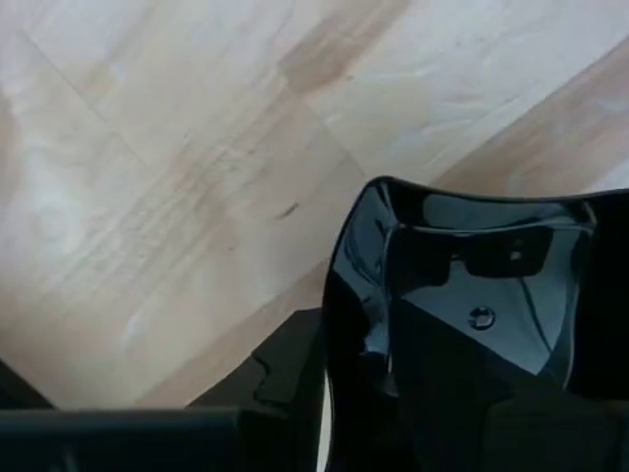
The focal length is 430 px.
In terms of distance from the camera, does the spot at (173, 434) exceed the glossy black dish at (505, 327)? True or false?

false

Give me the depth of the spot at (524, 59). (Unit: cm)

The spot at (524, 59) sits 10.8 cm from the camera.

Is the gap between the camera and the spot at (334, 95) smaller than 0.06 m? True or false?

false

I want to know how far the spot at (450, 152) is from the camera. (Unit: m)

The camera is separated from the spot at (450, 152) by 0.116 m.

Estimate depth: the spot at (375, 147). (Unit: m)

From the viewpoint of this photo, the spot at (375, 147) is 0.115 m away.

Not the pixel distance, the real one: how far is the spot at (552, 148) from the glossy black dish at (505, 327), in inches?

The distance separating the spot at (552, 148) and the glossy black dish at (505, 327) is roughly 2.0 in.

